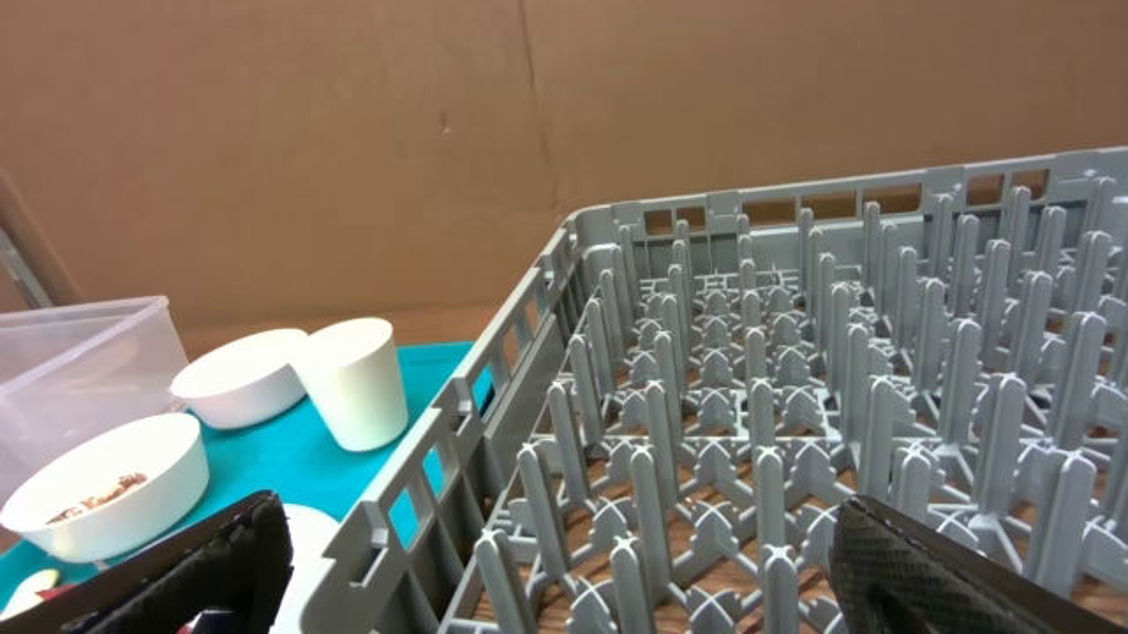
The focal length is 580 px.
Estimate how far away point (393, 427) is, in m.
0.443
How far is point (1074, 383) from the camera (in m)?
0.298
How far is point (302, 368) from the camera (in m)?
0.404
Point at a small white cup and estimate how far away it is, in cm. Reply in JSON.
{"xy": [346, 363], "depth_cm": 39.5}
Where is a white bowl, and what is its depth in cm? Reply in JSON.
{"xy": [154, 448], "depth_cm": 44.6}
